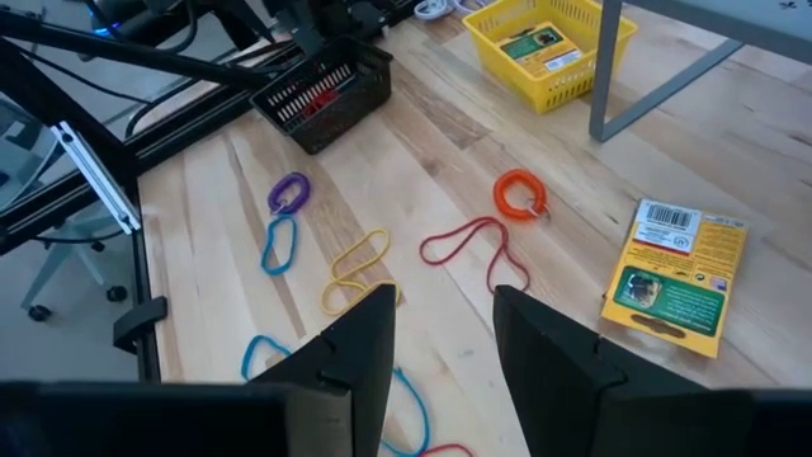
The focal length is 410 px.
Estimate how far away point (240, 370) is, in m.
0.361
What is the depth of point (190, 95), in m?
0.659
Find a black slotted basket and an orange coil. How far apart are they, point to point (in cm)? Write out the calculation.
Black slotted basket: pixel (314, 83), depth ≈ 54.8 cm
Orange coil: pixel (520, 177), depth ≈ 38.9 cm
Difference across the image ≈ 27.4 cm
Depth difference = 54.8 − 38.9 = 15.9 cm
Distance = √(difference across the image² + depth difference²) = √(27.4² + 15.9²) = 31.7 cm
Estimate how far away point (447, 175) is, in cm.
42.1
